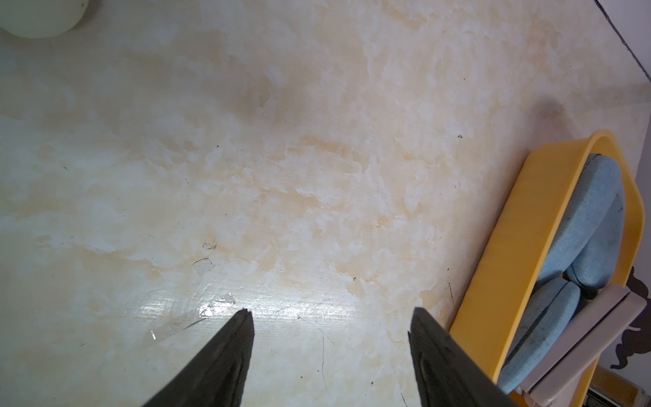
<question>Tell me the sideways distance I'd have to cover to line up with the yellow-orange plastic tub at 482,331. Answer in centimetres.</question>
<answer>17.6 cm to the right</answer>
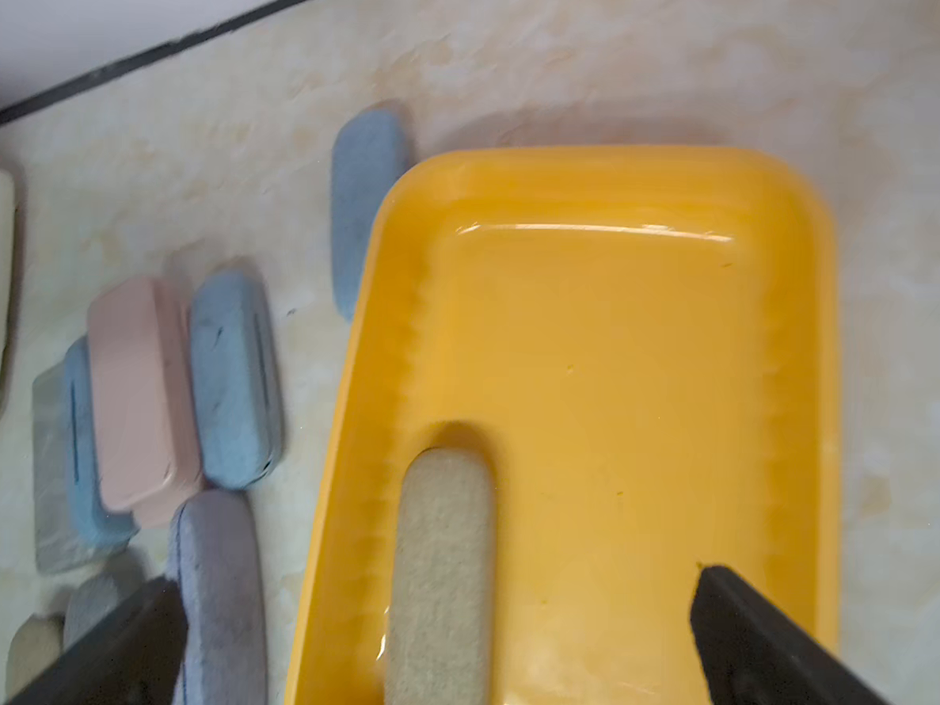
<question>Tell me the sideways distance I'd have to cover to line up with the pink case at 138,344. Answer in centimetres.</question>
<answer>24.0 cm to the left</answer>
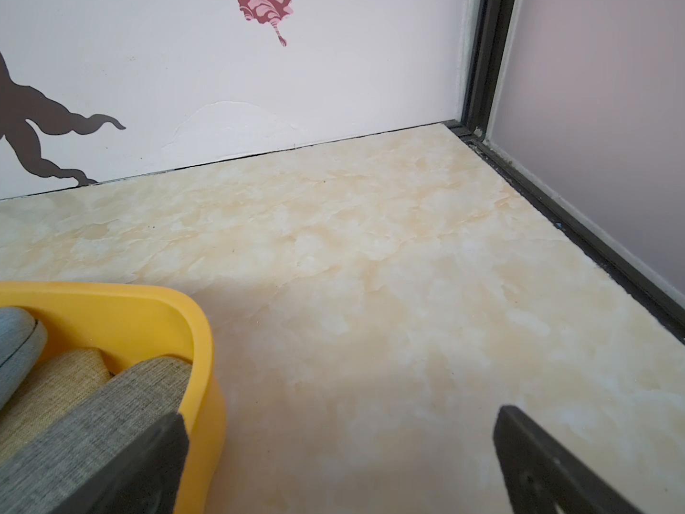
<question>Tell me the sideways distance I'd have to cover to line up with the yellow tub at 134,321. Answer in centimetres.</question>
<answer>12.6 cm to the left</answer>
